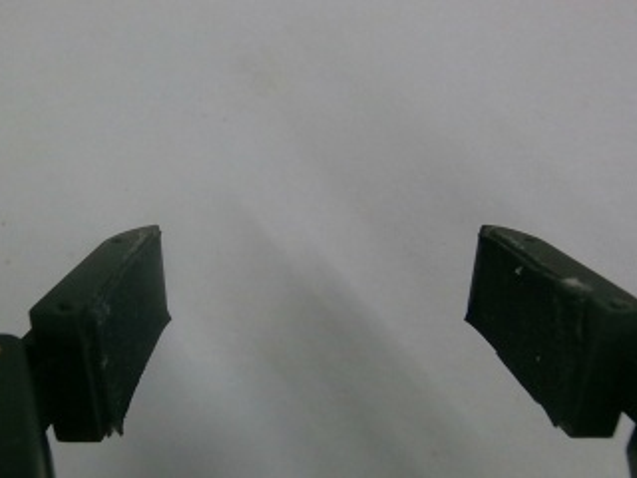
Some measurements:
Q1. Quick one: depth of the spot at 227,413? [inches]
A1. 5.0in

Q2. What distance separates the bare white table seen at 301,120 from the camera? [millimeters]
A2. 166mm

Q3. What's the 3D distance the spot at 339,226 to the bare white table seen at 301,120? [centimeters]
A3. 4.5cm

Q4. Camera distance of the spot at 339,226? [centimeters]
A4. 15.4cm

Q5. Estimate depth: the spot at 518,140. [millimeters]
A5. 182mm

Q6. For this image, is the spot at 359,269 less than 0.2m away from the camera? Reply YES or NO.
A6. YES

